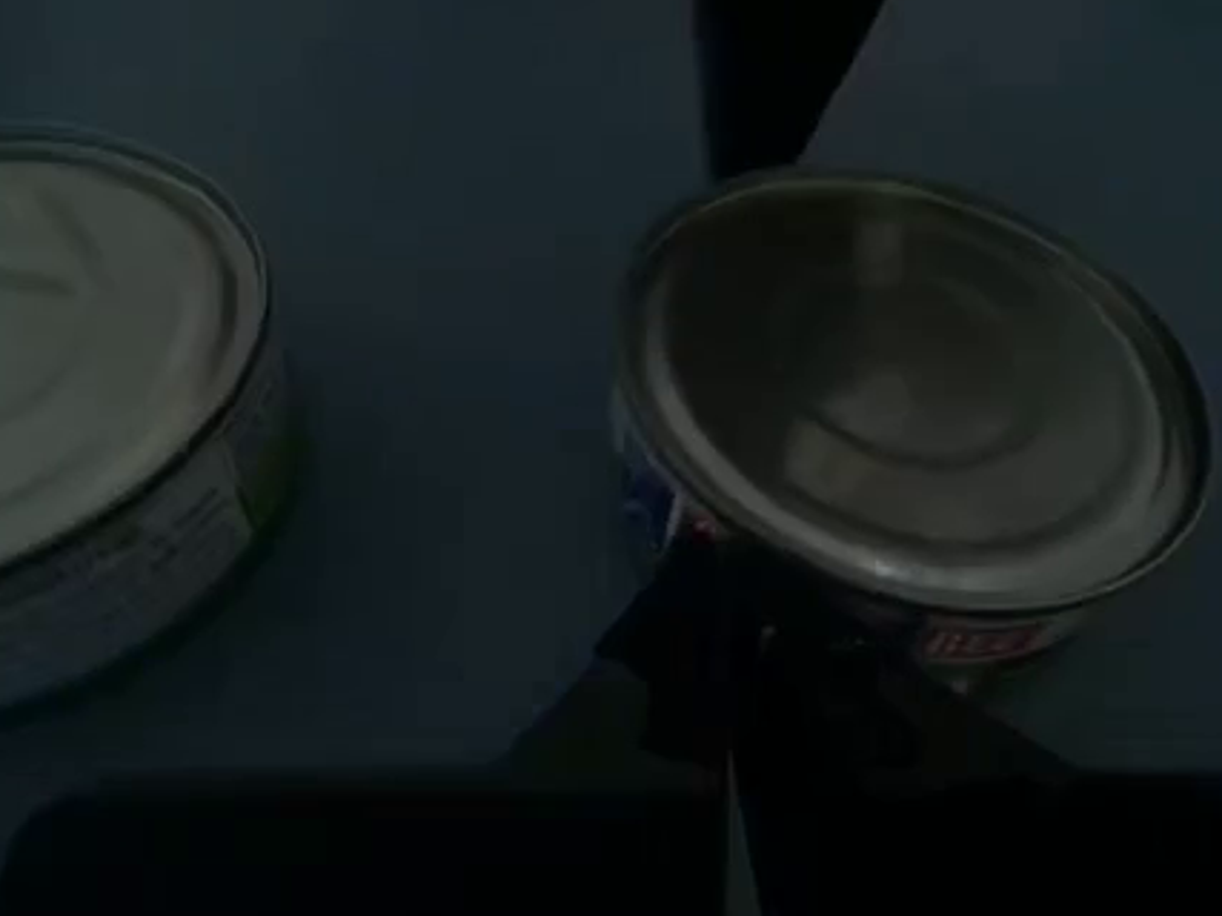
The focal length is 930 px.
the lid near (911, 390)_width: 3in
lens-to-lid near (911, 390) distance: 5in
